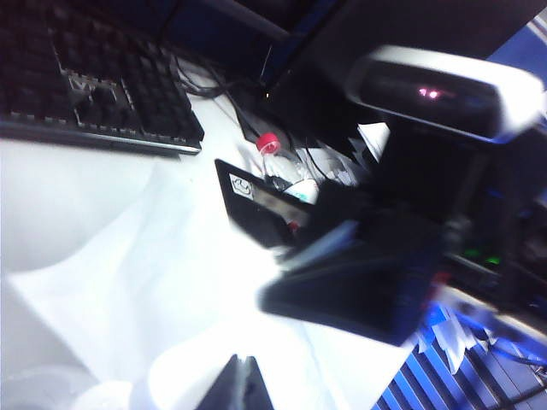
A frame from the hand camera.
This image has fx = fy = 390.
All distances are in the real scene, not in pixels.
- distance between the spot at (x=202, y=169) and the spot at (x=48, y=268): 23.1 centimeters
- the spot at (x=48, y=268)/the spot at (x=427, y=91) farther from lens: The spot at (x=48, y=268)
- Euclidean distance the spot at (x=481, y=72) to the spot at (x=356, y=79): 5.5 centimeters
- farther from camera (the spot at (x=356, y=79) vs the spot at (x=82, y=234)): The spot at (x=82, y=234)
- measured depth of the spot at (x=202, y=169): 46.6 centimeters
